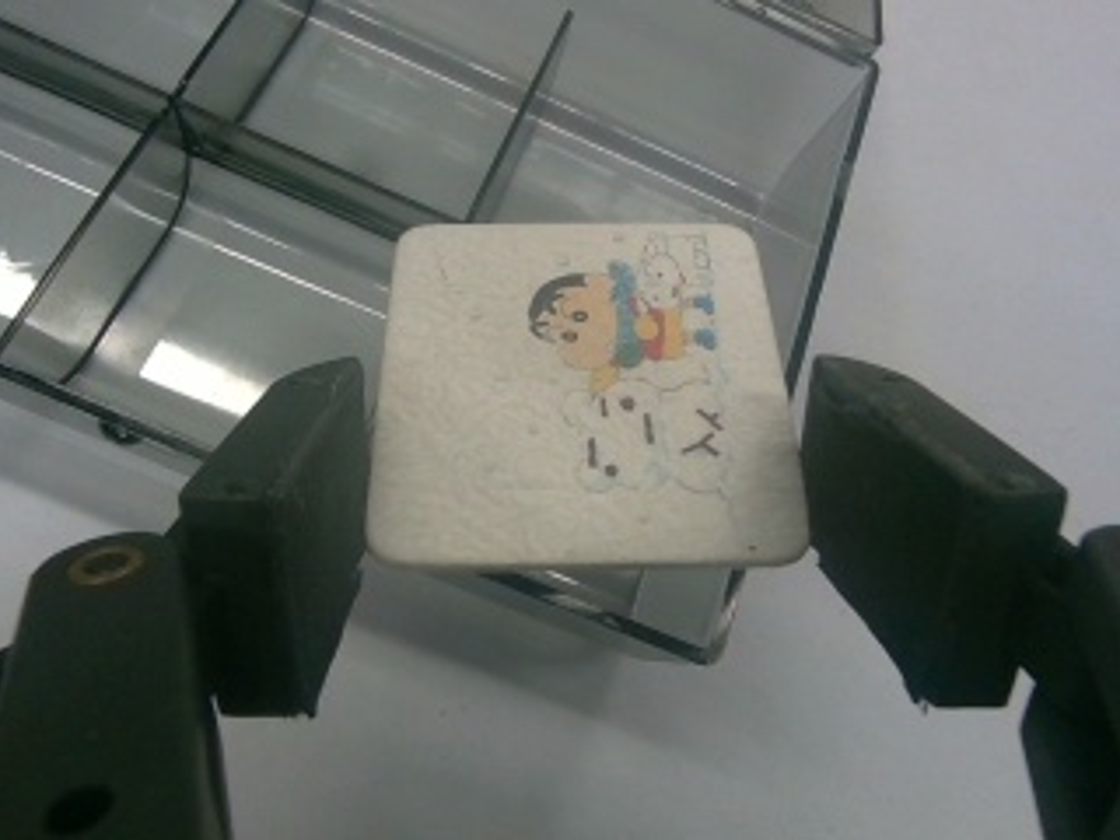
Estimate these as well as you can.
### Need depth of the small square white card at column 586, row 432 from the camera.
9.2 cm

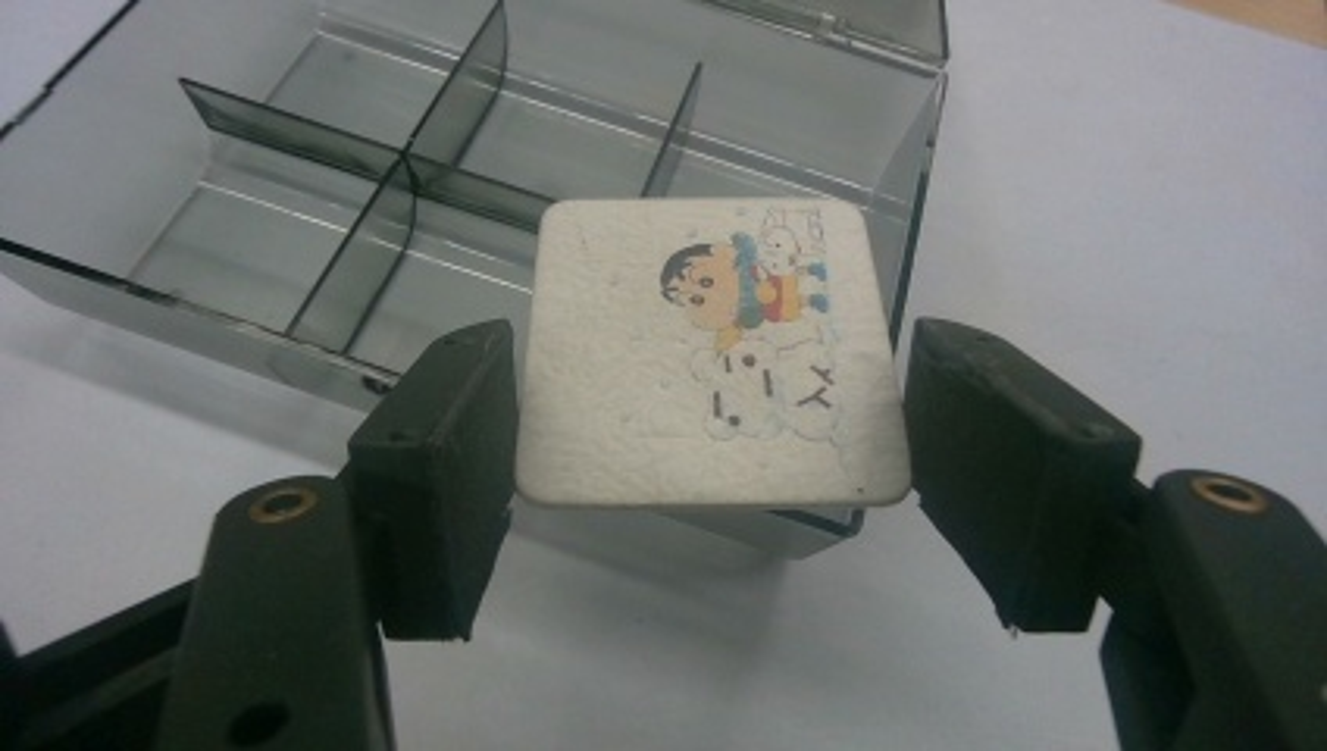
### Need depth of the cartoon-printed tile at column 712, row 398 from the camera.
9.1 cm

